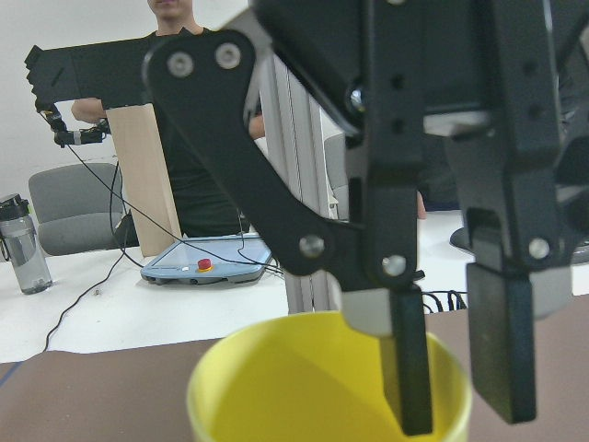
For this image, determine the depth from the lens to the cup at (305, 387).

about 16 centimetres

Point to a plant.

not in the image

